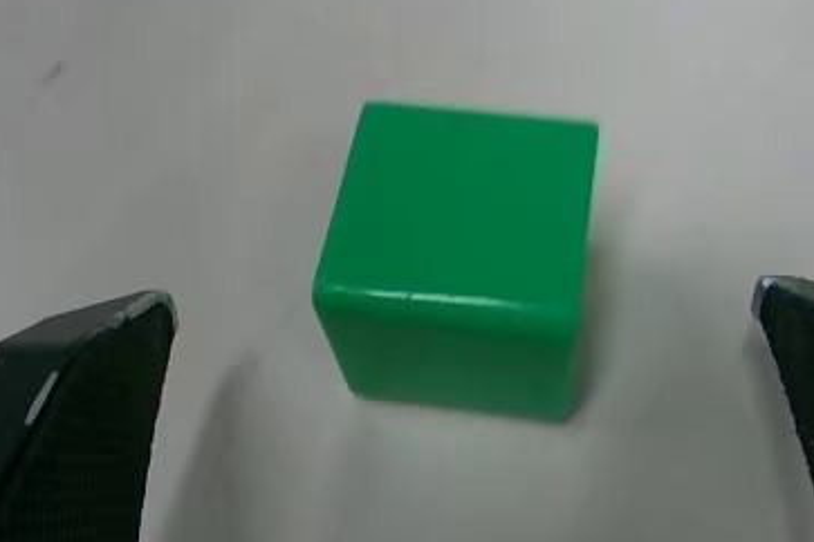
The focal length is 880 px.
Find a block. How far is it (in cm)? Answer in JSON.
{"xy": [456, 258], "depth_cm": 10.0}
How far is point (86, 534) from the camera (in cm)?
7.3
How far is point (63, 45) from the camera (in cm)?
17.1
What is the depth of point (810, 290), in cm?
9.7
